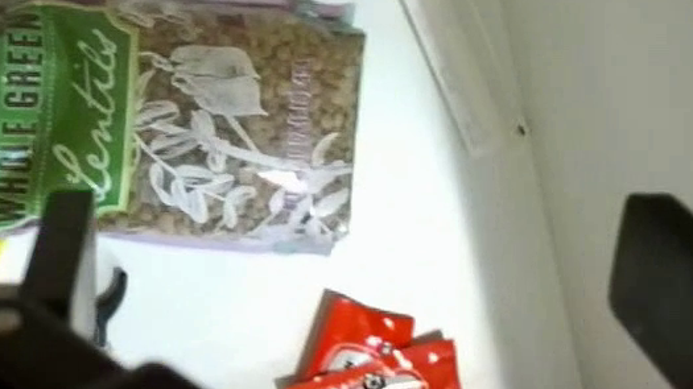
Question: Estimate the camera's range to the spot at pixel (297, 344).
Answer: 421 mm

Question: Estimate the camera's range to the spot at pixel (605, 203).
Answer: 383 mm

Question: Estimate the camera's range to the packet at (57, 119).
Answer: 324 mm

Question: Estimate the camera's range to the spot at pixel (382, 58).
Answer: 405 mm

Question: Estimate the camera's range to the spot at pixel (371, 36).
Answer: 401 mm

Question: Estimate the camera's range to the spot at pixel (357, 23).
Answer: 399 mm

